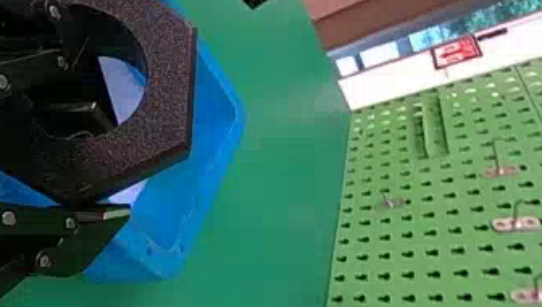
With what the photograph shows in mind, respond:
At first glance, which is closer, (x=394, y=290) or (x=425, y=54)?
(x=394, y=290)

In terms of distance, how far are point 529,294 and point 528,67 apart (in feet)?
2.300

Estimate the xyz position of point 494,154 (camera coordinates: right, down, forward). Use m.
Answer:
(0.532, 0.002, 0.825)

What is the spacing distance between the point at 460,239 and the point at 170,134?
0.733m

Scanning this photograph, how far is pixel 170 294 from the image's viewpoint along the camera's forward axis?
0.408m

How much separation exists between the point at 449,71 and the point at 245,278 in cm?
119.7

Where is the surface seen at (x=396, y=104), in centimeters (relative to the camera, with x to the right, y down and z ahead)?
(41.6, -16.4, 116.7)

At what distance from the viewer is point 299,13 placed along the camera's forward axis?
1018 mm

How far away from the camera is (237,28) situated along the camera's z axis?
27.26 inches

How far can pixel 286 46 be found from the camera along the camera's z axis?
0.885 meters

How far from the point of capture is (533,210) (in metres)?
0.680

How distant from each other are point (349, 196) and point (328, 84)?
0.365m

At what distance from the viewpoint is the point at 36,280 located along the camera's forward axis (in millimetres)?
292

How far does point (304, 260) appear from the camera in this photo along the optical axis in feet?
2.310

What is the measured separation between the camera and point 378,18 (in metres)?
2.457

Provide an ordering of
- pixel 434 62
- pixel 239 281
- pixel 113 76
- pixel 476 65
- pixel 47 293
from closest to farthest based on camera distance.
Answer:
pixel 47 293
pixel 113 76
pixel 239 281
pixel 476 65
pixel 434 62

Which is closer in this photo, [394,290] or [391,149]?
[394,290]

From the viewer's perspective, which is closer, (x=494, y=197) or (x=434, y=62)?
(x=494, y=197)

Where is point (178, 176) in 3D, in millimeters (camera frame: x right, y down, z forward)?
(-100, 25, 375)

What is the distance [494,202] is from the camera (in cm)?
73.4

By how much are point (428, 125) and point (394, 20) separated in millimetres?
1716

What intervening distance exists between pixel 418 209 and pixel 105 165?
803 millimetres

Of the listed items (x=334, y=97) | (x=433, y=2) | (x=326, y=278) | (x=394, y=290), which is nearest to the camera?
(x=394, y=290)
